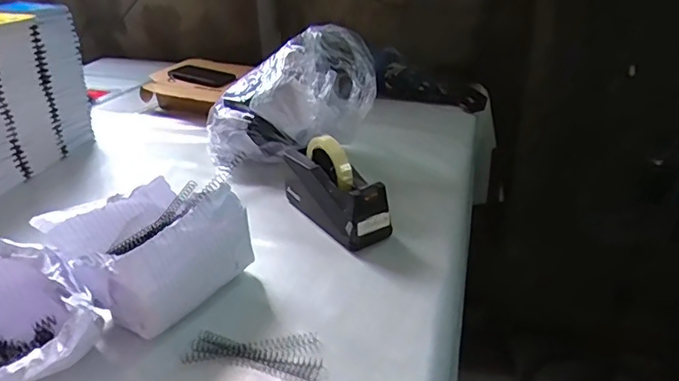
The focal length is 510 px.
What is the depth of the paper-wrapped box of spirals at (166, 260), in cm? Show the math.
Edges: (96, 306), (237, 196)
True size ≈ 23.1 cm
Apparent size = √((237 − 96)² + (306 − 196)²) = 179 px
Depth = focal length × true size ÷ apparent size = 510 × 23.1 ÷ 179 = 65.8 cm
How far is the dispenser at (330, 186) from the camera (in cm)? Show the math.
Edges: (288, 149), (385, 239)
True size ≈ 20.2 cm
Apparent size = √((385 − 288)² + (239 − 149)²) = 132 px
Depth = focal length × true size ÷ apparent size = 510 × 20.2 ÷ 132 = 78.0 cm
